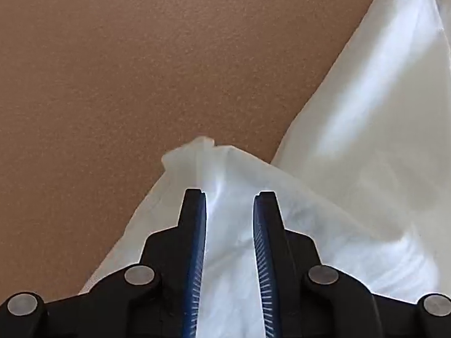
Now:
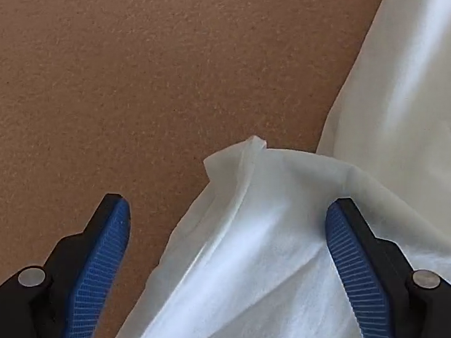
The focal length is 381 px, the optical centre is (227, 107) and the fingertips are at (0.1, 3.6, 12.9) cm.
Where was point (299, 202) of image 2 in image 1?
[238, 195]
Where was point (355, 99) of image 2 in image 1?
[303, 124]
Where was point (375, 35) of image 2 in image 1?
[329, 77]
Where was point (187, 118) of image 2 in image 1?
[172, 128]
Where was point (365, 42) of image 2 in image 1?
[322, 83]
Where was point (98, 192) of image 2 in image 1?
[92, 178]
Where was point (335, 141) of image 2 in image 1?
[282, 156]
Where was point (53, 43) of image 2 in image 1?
[76, 60]
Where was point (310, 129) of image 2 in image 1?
[267, 147]
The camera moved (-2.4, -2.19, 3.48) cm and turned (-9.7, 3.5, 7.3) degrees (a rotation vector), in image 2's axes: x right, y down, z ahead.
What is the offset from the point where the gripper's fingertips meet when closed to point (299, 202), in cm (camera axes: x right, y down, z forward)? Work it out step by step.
Same point in image 1: (238, 195)
Lens distortion: small
Corrected for the turn = (238, 195) rotated by (9.7, -3.5, -7.3) degrees = (222, 129)
Disparity in x = 222 - 299 = -77 px
Pixels from centre = 222 - 227 = -5 px
Depth = (focal length * move right - pixels from centre * move ahead) / disparity = (381 * (-2.4) - (-5) * 3.48) / (-77) = (-914.4 - (-17.4)) / (-77) = -897 / (-77) = 11.6 cm
Right of the camera ~ 2.3 cm
Down from the camera ~ 3.0 cm
From the fingertips = (right, down, depth) - fingertips = (2.3, 3.0, 11.6) - (0.1, 3.6, 12.9) = (2.2, -0.6, -1.3) cm
Between the fingers? maybe
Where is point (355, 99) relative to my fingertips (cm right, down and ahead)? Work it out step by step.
Same point in image 1: (303, 124)
Lens distortion: small
Corrected for the turn = (303, 124) rotated by (9.7, -3.5, -7.3) degrees = (277, 51)
Disparity in x = 277 - 355 = -78 px
Pixels from centre = 277 - 227 = 50 px
Depth = (focal length * move right - pixels from centre * move ahead) / disparity = (381 * (-2.4) - 50 * 3.48) / (-78) = (-914.4 - 174) / (-78) = -1088.4 / (-78) = 14.0 cm
Right of the camera ~ 4.9 cm
Down from the camera ~ -0.3 cm
From the fingertips = (right, down, depth) - fingertips = (4.9, -0.3, 14.0) - (0.1, 3.6, 12.9) = (4.8, -3.9, 1.1) cm
Between the fingers? no
